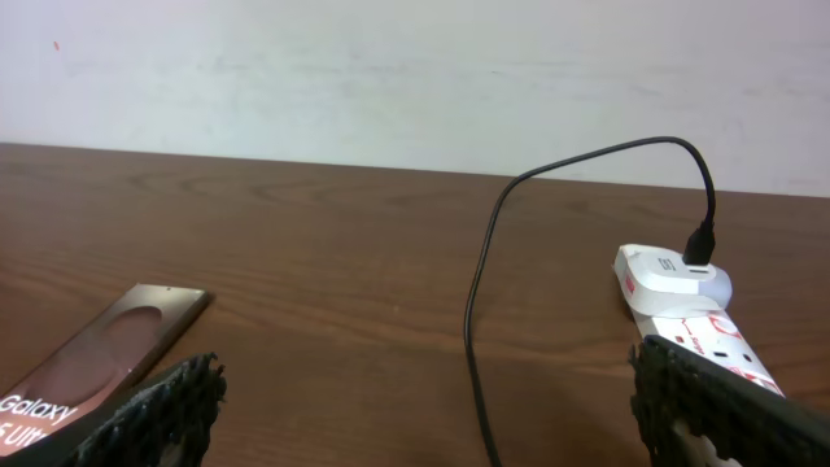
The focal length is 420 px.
**Question:** Quick check: fingertips to the phone seen at 105,358, along the approach axis, how far in centimetres? Format: JSON
**Answer:** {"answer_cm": 16.8}

**Question:** Is the phone seen at 105,358 left or right of the gripper, and by how much in centimetres? Format: JSON Count right as positive.
**Answer:** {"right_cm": -22.7}

**Question:** In a straight line, how far is the black plug seen at 702,240 from the fingertips in centimetres? Format: JSON
**Answer:** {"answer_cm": 30.5}

